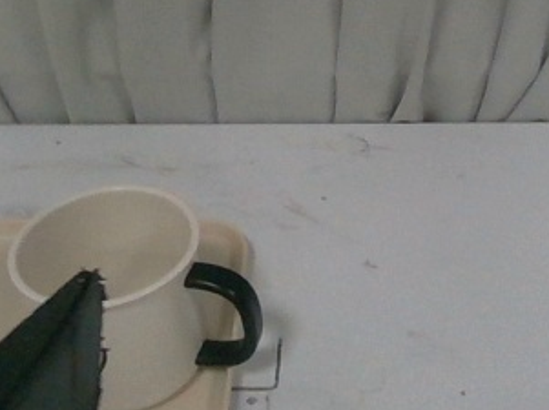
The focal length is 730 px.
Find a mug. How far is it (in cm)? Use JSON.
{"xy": [126, 232], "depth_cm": 42.3}
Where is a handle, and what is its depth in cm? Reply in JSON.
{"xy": [210, 277], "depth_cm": 36.4}
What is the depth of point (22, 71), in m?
0.61
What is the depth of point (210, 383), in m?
0.40
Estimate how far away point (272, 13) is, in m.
0.56
